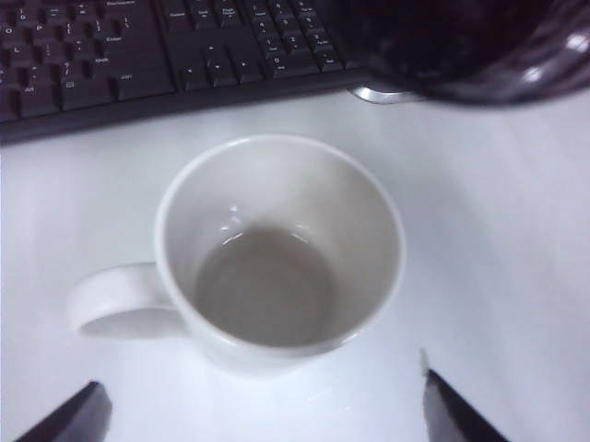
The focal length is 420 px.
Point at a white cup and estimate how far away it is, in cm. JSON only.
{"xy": [312, 223], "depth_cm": 19.5}
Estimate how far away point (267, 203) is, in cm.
19.2
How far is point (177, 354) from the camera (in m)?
0.23
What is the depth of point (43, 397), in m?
0.21
